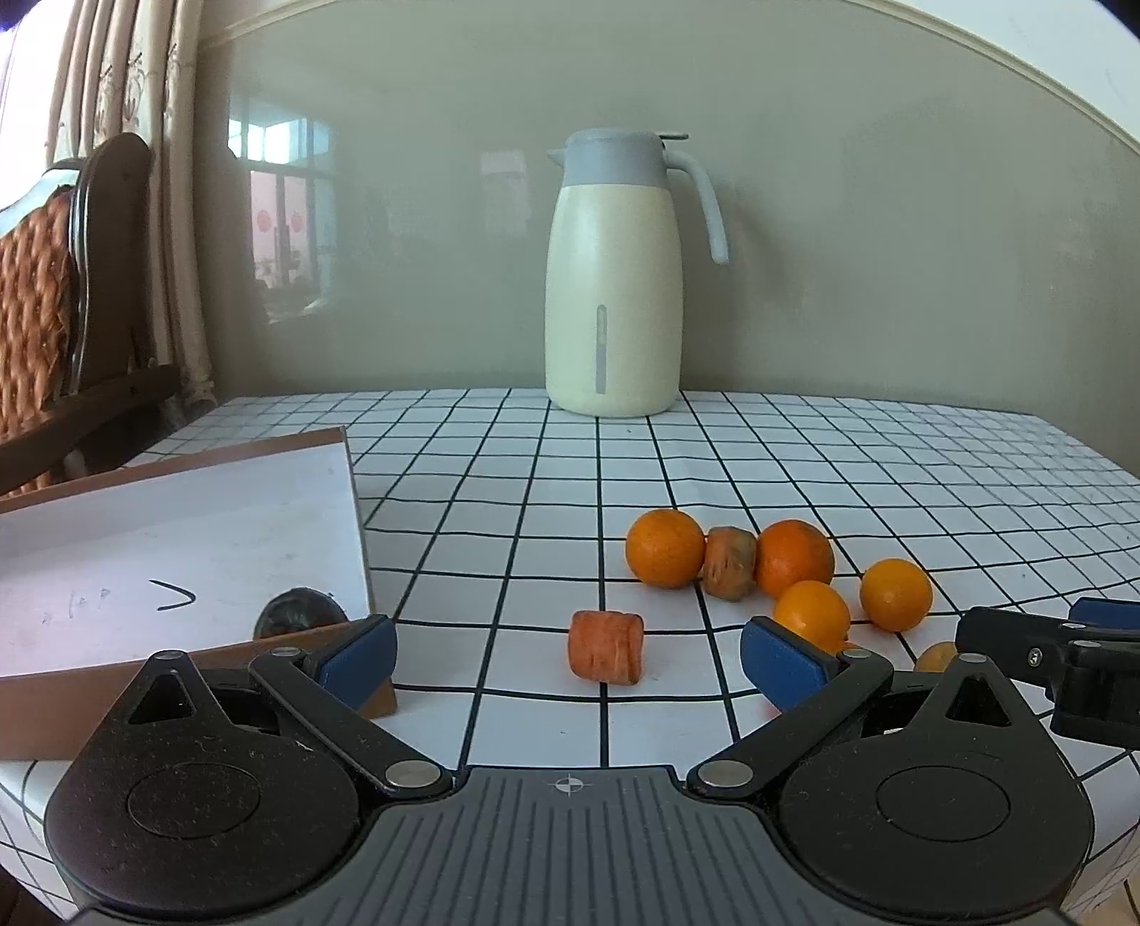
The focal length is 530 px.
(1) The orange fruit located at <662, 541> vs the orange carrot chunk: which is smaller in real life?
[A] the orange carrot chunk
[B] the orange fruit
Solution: [A]
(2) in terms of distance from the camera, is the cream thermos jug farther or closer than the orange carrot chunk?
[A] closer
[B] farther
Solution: [B]
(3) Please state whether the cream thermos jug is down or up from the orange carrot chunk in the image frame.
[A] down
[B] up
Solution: [B]
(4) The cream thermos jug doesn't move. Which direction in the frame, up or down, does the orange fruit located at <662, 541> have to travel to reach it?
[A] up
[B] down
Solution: [A]
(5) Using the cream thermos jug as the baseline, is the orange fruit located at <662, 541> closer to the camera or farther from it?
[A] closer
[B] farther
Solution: [A]
